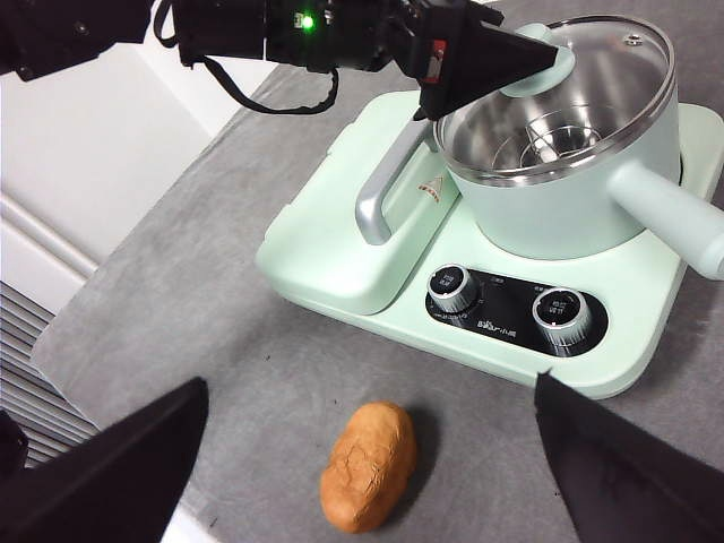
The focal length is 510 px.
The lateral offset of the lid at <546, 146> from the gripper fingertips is 129 mm right.
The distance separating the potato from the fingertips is 255 mm.
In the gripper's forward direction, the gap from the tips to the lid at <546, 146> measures 280 mm.
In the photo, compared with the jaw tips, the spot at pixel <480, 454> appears lower.
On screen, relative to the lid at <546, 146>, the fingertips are lower.
